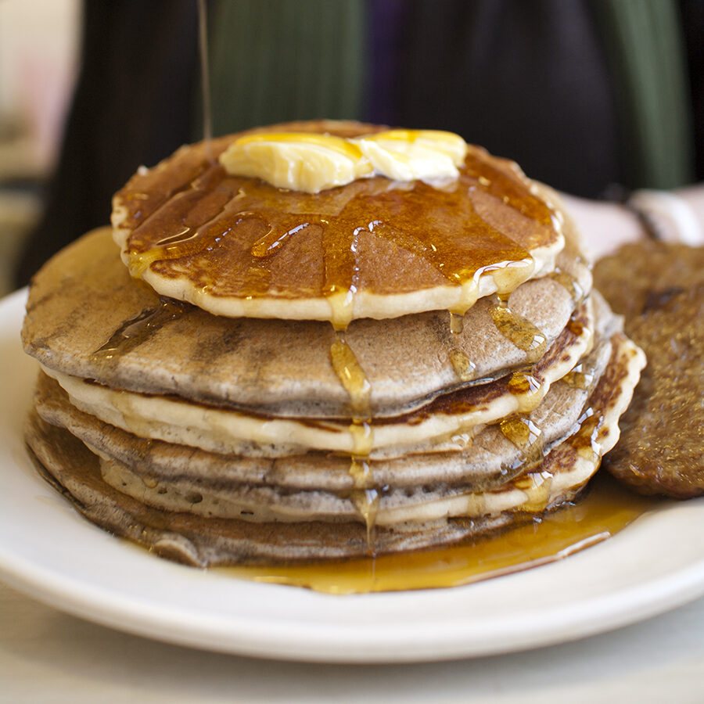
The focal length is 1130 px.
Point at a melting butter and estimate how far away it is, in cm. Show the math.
Location: (344, 158)
Edge pixels: (220, 160), (466, 151)
Size in pixels = √((466 - 220)² + (160 - 151)²) = 246 px
True size ≈ 5.8 cm
Depth = focal length · true size / size in pixels = 1130 · 5.8 / 246 = 26.6 cm
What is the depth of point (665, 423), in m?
0.262
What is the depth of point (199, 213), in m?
0.260
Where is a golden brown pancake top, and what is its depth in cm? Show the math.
Location: (330, 228)
Edge pixels: (117, 222), (558, 231)
Size in pixels = √((558 - 117)² + (231 - 222)²) = 441 px
True size ≈ 9.7 cm
Depth = focal length · true size / size in pixels = 1130 · 9.7 / 441 = 24.9 cm
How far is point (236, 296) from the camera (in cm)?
23.1
